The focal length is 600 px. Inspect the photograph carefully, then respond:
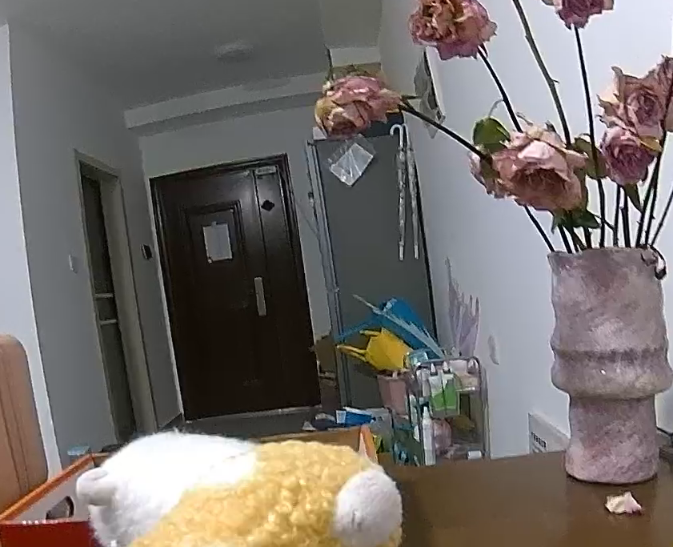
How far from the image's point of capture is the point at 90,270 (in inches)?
145.74

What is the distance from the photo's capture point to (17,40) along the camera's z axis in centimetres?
284.6

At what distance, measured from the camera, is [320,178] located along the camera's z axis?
126.78 inches

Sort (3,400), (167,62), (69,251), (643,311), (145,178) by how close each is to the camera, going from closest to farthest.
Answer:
1. (643,311)
2. (3,400)
3. (69,251)
4. (167,62)
5. (145,178)

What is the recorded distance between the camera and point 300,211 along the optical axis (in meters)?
5.02

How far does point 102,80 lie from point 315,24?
156.2 centimetres

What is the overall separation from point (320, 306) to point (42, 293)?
8.421 ft

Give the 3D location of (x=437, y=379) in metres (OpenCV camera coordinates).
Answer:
(0.352, 0.354, 2.027)

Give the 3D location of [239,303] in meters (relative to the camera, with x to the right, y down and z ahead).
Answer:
(-0.814, 0.252, 4.998)

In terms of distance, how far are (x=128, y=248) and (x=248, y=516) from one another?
4478 millimetres

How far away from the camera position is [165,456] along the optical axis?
0.519ft

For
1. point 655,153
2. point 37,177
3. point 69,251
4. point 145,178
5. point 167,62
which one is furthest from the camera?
point 145,178

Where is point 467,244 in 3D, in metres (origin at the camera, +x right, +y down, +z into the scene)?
(0.496, -0.122, 2.235)

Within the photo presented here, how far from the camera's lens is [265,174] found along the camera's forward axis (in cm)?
503.0

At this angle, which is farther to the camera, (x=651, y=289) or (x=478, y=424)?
(x=478, y=424)

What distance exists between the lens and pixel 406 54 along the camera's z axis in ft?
9.23

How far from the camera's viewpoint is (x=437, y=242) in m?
2.89

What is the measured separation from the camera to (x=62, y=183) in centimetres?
332.2

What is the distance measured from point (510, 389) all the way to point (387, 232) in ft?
5.09

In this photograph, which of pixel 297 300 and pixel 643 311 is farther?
pixel 297 300

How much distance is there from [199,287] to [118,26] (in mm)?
2427

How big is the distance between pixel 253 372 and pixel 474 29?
4699 millimetres

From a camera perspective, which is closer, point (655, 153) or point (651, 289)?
point (655, 153)
